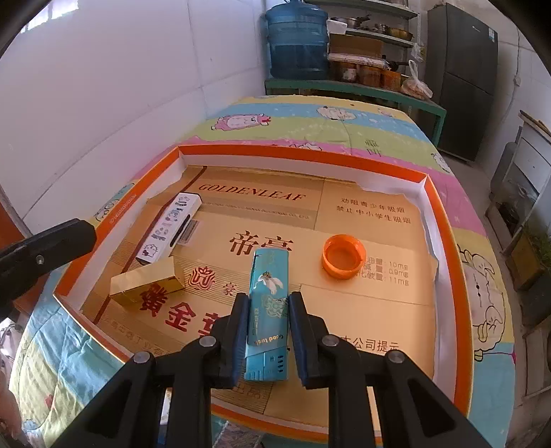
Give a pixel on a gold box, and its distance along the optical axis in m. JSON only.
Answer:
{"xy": [144, 282], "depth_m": 0.129}

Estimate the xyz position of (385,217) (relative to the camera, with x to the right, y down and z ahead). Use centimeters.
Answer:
(10.1, -0.8, 18.5)

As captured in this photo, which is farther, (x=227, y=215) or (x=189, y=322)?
(x=227, y=215)

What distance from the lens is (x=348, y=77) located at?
2.488 feet

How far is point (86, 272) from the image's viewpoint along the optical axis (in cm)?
13.9

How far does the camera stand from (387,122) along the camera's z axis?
0.405m

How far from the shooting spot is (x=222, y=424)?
0.259 feet

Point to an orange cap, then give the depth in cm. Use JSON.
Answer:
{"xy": [342, 259], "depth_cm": 15.0}

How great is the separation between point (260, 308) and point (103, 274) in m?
0.160

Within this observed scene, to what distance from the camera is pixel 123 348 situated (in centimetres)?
10.4

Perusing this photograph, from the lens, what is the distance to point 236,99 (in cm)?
59.6

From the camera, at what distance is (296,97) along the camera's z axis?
0.552 m

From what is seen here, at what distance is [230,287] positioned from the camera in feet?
0.470

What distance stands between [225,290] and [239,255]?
29mm

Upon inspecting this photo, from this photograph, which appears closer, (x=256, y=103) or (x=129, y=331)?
(x=129, y=331)

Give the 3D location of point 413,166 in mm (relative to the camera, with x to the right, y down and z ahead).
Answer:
(199, -86, 263)

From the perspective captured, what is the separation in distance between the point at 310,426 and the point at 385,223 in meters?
0.167

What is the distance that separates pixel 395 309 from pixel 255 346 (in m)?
0.096

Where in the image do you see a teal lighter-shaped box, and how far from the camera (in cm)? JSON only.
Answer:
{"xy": [269, 297], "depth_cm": 11.6}

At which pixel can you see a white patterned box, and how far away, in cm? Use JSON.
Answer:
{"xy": [169, 225], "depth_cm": 17.0}

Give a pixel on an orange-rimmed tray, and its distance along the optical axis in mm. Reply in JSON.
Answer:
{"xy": [301, 154], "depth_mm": 222}

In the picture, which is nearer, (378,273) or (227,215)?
(378,273)
